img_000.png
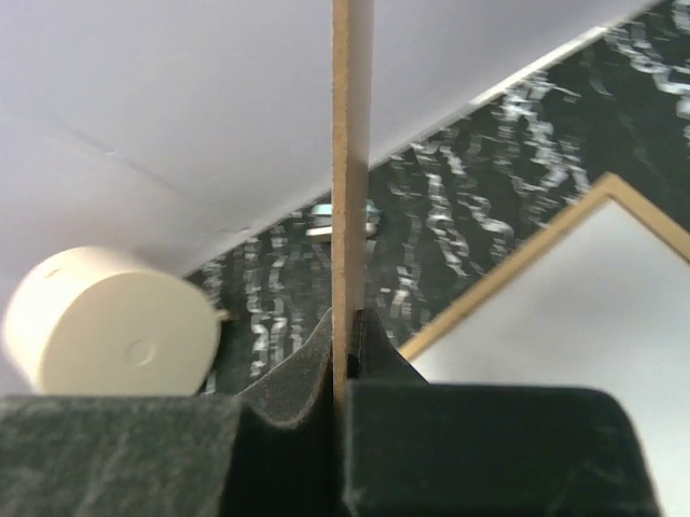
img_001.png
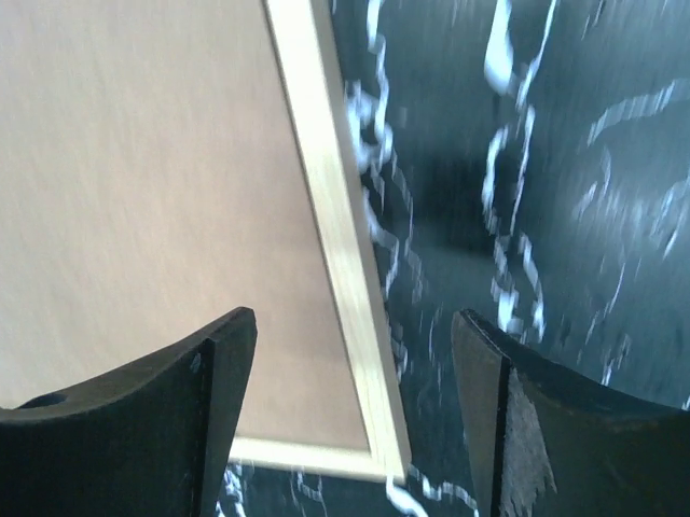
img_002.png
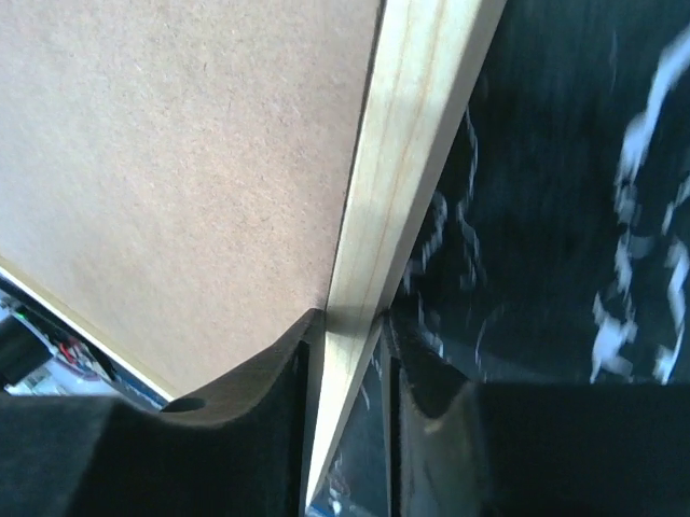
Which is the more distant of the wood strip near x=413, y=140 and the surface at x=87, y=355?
the surface at x=87, y=355

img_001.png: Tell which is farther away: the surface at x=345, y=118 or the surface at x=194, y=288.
the surface at x=194, y=288

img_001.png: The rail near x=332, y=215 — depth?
0.189 metres

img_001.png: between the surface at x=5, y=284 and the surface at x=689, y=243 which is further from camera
the surface at x=5, y=284

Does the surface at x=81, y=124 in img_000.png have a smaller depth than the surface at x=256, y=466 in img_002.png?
no

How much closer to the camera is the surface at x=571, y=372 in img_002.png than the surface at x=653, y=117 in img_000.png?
0.324 metres

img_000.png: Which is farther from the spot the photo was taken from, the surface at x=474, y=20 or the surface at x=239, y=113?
the surface at x=239, y=113

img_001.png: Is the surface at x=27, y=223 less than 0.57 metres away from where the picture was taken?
yes

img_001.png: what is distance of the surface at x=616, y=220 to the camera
0.158 metres

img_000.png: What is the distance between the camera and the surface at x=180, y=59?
0.543 metres

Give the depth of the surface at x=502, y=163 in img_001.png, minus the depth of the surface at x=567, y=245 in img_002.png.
0.065 metres

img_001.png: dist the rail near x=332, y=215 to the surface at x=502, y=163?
0.068 metres

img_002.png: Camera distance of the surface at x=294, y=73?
0.106 metres

